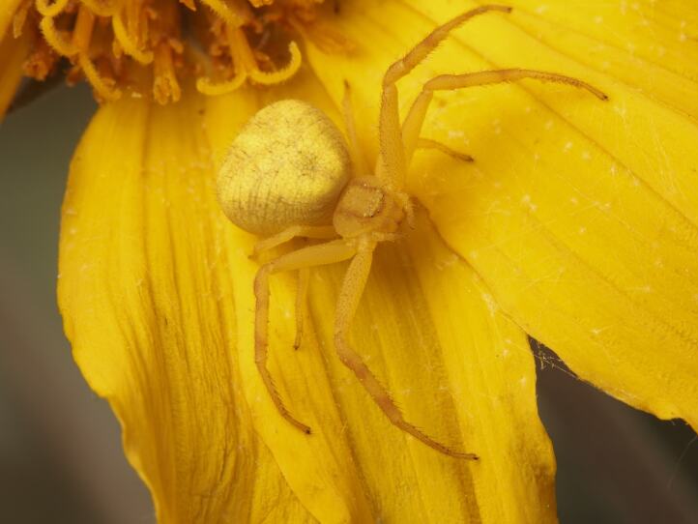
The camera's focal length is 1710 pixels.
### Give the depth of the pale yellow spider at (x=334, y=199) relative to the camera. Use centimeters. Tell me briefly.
About 7.9 cm from the camera.

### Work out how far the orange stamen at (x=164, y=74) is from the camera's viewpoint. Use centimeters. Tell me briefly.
Approximately 8.2 cm.

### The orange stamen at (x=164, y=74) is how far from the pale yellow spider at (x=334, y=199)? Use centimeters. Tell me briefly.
Approximately 1.1 cm.

